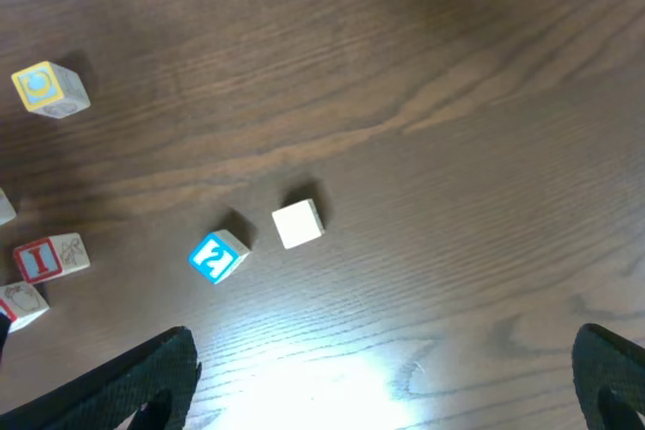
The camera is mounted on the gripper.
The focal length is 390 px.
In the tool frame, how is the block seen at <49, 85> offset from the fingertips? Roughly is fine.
left: 25 cm, then up: 4 cm, then forward: 23 cm
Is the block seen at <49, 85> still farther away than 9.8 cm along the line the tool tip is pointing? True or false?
true
